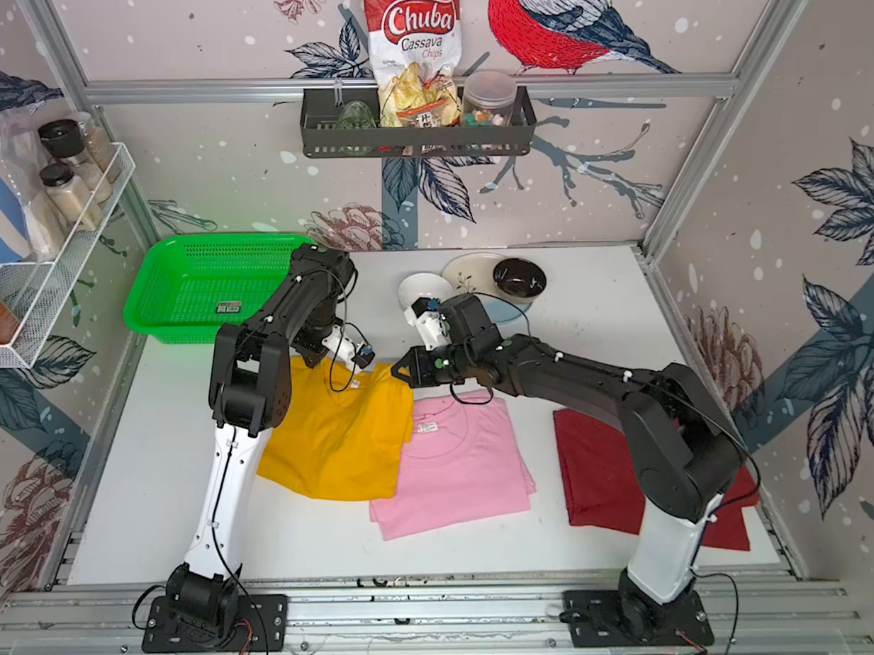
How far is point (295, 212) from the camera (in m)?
1.206
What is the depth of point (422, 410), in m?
0.969
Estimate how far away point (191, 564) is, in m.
0.656
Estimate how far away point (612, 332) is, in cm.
108.7
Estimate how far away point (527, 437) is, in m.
0.933
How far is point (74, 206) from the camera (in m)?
0.783
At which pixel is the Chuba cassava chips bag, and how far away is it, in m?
(414, 18), 0.802 m
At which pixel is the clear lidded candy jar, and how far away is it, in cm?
(489, 95), 83.2 cm
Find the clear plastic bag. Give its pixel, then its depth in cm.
(19, 127), 71.8 cm
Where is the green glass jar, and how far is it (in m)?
(352, 112), 0.915 m
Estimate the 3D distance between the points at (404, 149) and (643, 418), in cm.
58.2
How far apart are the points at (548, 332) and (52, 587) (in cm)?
99.2
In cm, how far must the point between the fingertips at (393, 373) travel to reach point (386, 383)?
2.1
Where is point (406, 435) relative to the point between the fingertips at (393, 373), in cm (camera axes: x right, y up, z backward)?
2.3, -10.6, 1.6
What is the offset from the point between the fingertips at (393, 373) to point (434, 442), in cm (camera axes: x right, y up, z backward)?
7.4, -12.2, -0.4
